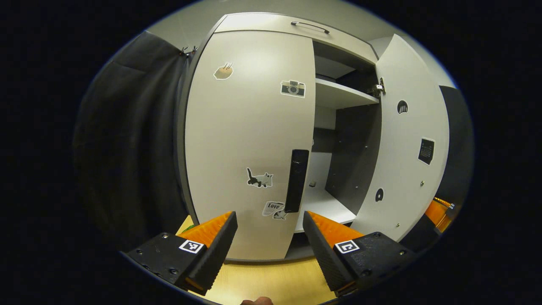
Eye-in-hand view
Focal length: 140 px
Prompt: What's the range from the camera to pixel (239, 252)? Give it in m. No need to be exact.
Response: 0.32 m

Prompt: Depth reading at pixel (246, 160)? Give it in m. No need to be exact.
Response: 0.25 m

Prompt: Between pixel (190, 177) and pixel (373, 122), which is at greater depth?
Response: pixel (373, 122)

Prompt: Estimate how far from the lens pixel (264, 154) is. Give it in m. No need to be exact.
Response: 0.25 m

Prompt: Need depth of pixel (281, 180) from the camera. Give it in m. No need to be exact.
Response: 0.27 m

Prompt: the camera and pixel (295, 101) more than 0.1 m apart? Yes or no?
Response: yes

